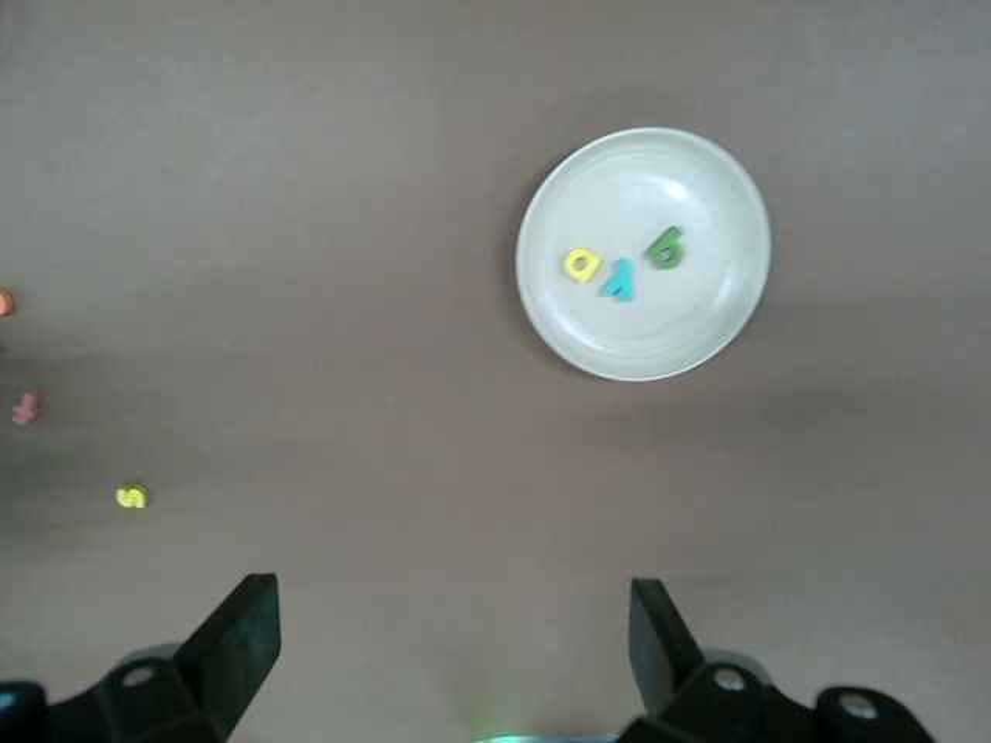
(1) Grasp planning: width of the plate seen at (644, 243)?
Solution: Roughly 20 centimetres
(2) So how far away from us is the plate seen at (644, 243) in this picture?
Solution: Roughly 49 centimetres
